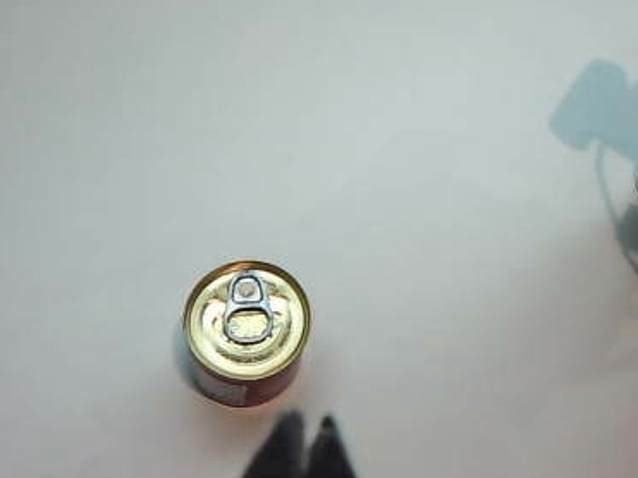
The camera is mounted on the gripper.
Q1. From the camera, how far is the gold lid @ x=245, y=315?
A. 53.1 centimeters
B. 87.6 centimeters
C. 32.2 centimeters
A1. C.

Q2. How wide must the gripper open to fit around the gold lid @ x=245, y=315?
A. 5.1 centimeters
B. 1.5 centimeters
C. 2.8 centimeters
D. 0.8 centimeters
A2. A.

